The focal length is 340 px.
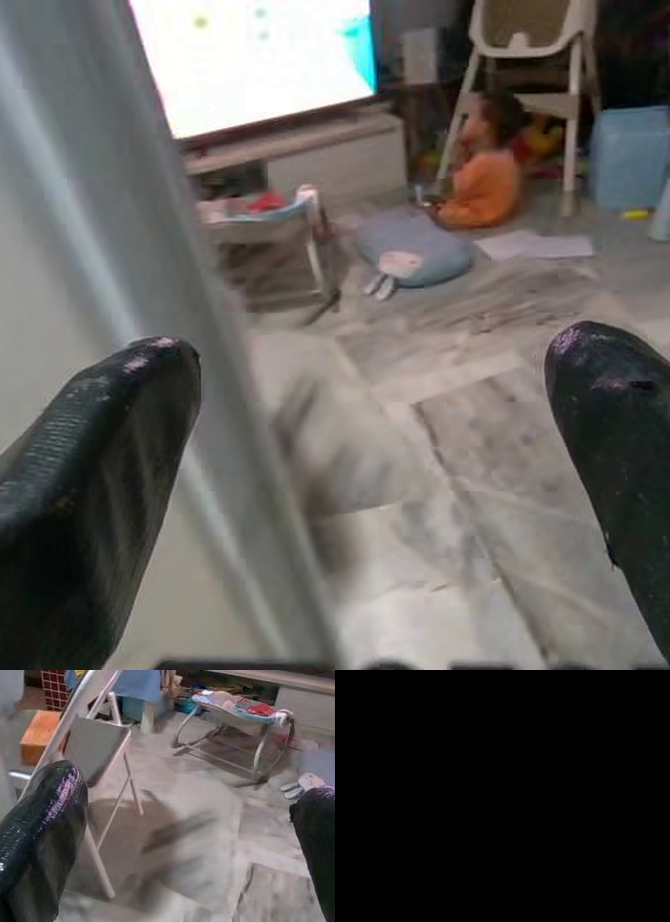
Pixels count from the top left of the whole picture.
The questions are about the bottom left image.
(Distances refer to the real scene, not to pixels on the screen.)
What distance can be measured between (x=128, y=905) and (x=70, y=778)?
0.989 meters

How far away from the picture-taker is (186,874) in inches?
44.72

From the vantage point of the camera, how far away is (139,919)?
0.988 m

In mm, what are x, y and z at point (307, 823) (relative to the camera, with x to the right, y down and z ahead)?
(40, 8, 97)

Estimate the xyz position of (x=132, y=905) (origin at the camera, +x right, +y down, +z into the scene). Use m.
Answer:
(-0.105, 0.328, 1.020)

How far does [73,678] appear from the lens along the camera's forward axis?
174.6 cm

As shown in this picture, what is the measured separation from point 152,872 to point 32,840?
1.090 m

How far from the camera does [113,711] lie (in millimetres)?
1105

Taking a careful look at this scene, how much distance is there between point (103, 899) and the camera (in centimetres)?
102.8

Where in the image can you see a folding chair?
[103, 717]

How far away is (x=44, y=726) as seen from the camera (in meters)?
0.923

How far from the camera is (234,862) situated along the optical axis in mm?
1198

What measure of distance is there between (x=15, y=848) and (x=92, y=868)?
3.049 feet

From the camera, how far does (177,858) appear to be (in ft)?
3.903

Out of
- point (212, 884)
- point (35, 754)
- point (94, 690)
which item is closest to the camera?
point (94, 690)

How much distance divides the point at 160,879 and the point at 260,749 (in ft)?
2.381

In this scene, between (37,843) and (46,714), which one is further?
(46,714)

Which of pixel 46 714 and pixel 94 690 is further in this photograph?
pixel 46 714
